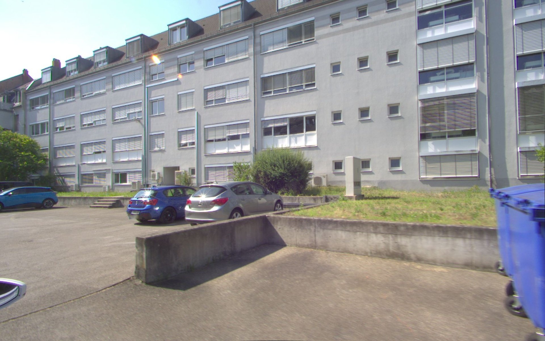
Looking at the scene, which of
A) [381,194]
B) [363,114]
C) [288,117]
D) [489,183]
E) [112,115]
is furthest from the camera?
[112,115]

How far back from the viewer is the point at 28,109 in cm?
3499

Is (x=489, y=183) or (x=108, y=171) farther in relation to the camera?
(x=108, y=171)

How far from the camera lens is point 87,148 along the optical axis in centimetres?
2967

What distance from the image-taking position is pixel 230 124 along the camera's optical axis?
21556 mm

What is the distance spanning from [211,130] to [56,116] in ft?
74.0

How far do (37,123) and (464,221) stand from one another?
4395cm

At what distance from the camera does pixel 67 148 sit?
31.3m

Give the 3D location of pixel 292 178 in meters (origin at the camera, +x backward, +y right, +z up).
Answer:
(-14.24, 1.00, -0.16)

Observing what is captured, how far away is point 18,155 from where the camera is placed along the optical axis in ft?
93.9

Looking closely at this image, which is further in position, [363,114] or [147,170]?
[147,170]

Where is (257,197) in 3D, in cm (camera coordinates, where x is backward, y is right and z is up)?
(-965, -54, -71)

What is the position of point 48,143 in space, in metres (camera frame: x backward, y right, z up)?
(-32.94, -26.53, 3.68)

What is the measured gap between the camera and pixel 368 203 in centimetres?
1005

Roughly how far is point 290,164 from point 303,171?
0.90 m

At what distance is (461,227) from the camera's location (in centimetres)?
451

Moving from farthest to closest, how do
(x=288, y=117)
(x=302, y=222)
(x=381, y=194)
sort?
(x=288, y=117) > (x=381, y=194) > (x=302, y=222)

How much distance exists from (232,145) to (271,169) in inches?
328

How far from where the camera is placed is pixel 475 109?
14598mm

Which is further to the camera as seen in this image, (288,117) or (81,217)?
(288,117)

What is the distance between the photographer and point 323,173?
18.2m

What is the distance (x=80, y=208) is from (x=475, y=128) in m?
23.8

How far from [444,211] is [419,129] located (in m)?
10.2
